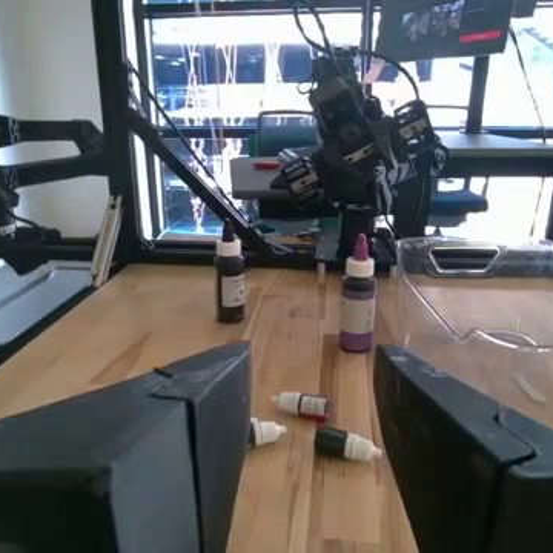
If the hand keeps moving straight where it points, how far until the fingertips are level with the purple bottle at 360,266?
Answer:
37.1 cm
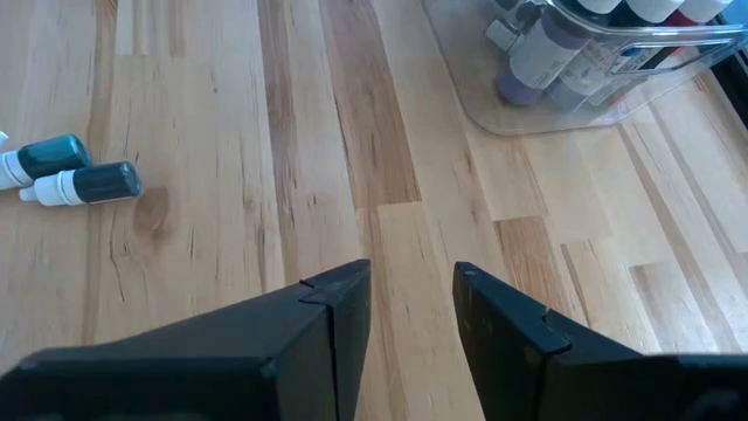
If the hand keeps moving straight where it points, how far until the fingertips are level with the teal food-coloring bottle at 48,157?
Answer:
8.9 cm
